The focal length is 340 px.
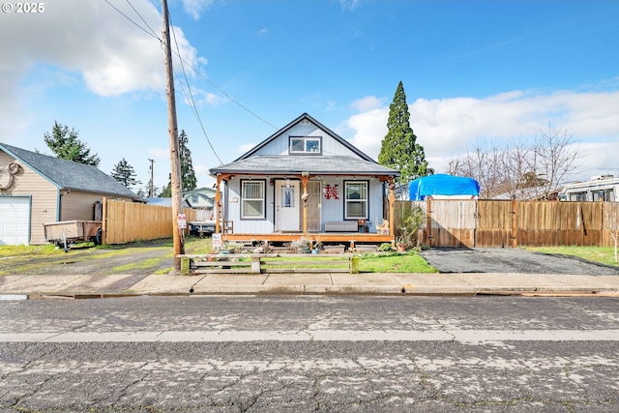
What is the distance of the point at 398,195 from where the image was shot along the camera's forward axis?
2548cm

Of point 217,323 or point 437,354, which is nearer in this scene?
point 437,354

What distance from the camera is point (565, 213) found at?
15.4 meters

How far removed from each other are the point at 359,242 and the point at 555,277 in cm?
691

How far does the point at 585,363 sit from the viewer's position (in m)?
3.93

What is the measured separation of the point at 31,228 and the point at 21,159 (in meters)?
3.75

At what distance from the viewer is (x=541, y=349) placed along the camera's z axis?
4.32 meters

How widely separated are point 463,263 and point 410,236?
156 inches

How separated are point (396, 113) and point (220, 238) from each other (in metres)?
31.2

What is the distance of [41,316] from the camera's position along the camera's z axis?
5.86 m

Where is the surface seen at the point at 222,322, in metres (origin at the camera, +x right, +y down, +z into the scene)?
(-1.41, 1.89, 5.49)

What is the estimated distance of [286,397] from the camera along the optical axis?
3.12 metres

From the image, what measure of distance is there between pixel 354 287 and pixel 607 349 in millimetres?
4523

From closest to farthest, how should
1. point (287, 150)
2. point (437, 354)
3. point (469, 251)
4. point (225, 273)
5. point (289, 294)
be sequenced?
point (437, 354) < point (289, 294) < point (225, 273) < point (469, 251) < point (287, 150)

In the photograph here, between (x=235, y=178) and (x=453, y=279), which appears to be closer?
(x=453, y=279)

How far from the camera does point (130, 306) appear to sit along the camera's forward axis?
6.65 meters

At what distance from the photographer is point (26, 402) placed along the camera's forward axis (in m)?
3.04

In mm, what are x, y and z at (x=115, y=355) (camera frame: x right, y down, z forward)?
(-2371, 1821, 4117)

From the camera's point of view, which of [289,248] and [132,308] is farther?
[289,248]

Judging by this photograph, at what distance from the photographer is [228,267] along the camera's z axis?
9.96 m

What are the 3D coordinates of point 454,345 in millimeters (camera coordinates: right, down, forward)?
(1902, 1832, 4430)

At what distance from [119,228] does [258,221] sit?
8.39 m

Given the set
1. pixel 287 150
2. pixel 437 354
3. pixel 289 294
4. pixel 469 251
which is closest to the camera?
pixel 437 354
